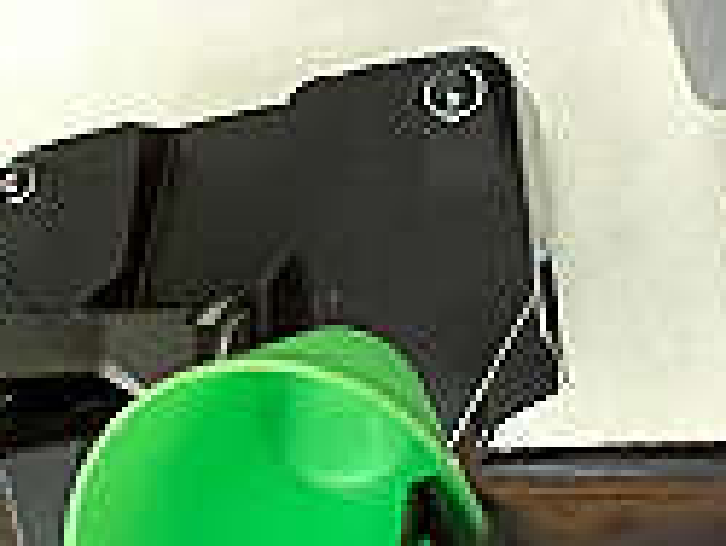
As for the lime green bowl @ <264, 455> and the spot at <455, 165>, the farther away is the spot at <455, 165>.
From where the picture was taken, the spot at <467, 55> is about 0.49 metres away.
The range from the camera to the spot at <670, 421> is 0.64 metres.
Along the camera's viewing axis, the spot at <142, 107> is 0.96 metres out.
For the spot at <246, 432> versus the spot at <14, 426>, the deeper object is the spot at <14, 426>.
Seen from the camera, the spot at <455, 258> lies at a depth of 0.44 metres.
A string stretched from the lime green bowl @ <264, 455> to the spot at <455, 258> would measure 0.30 metres.
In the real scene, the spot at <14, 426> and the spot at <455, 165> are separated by 0.38 metres, point to point.
